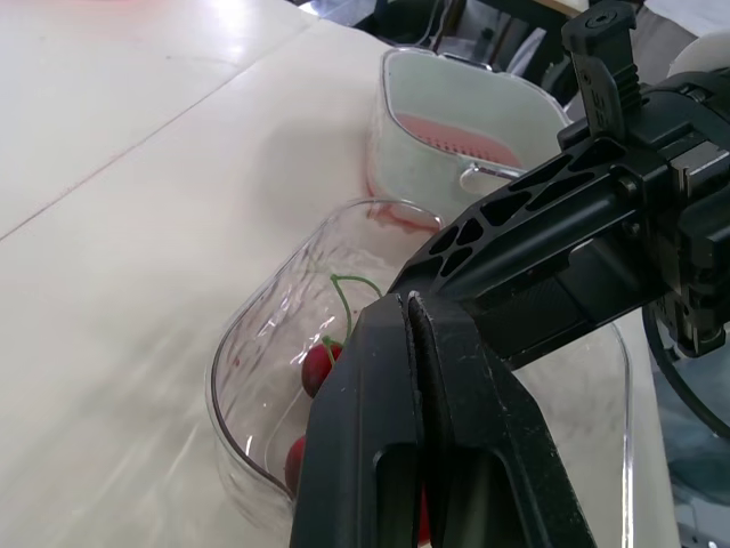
is the camera less than 60 cm away from the point at (292, 159)
(yes/no) Yes.
is the camera less than 53 cm away from the point at (299, 296)
(yes/no) Yes.
is the camera less than 50 cm away from the point at (126, 325)
(yes/no) Yes.
is the camera less than 20 cm away from the point at (435, 89)
(yes/no) No.
is the camera less than 5 cm away from the point at (449, 373)
(yes/no) No.
is the camera less than 20 cm away from the point at (478, 263)
(yes/no) Yes.
